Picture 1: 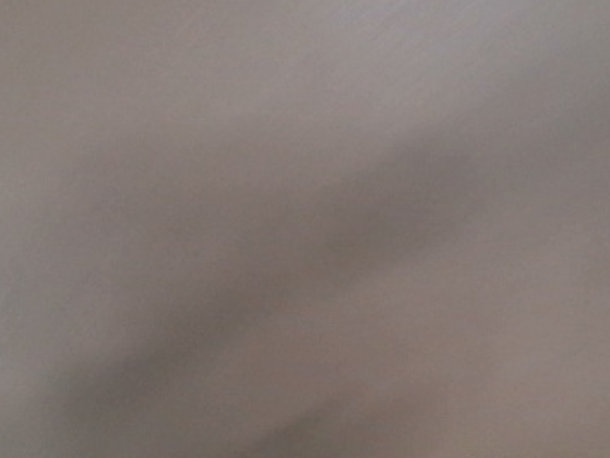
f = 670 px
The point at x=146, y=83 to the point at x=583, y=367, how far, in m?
0.194
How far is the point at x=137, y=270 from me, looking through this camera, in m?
0.246
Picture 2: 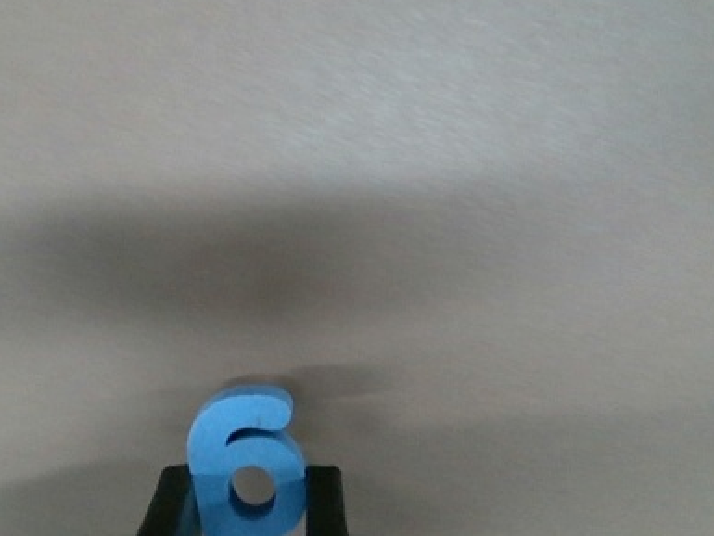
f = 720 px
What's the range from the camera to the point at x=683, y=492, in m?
0.176
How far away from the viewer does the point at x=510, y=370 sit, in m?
0.171
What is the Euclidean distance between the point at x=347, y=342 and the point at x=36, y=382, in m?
0.075
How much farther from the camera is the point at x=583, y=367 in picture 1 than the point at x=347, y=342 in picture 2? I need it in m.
0.084
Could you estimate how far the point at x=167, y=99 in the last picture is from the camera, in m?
0.160
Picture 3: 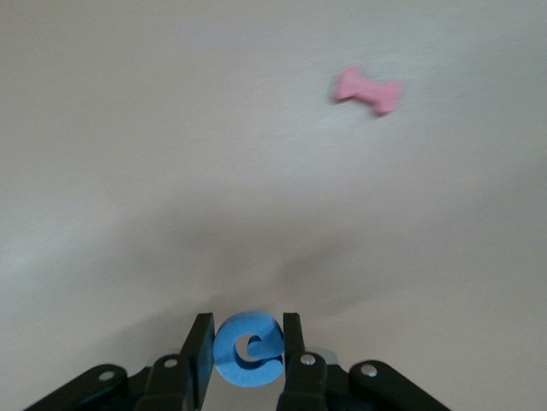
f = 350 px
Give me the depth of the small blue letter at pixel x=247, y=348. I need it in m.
0.149
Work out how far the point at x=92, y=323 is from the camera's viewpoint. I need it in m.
0.201
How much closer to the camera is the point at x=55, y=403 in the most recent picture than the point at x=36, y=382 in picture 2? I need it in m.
0.072
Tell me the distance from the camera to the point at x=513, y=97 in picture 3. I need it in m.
0.187
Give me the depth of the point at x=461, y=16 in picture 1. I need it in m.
0.229
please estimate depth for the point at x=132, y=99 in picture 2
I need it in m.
0.160
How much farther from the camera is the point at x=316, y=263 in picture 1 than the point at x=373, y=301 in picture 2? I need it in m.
0.078
